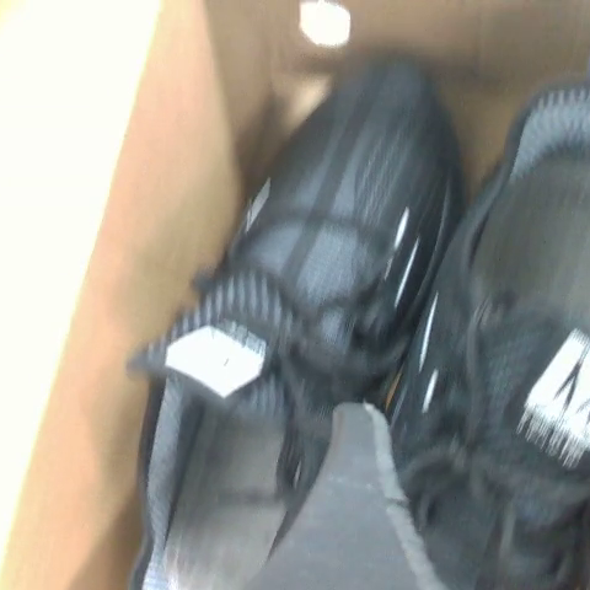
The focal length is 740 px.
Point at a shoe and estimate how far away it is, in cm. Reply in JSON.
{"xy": [304, 320], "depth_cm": 29.2}
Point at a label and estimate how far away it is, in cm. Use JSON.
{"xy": [225, 359], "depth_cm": 26.0}
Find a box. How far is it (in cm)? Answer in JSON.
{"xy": [110, 132], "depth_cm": 28.1}
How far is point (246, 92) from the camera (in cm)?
36.0
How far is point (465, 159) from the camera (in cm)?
35.7
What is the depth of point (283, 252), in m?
0.309
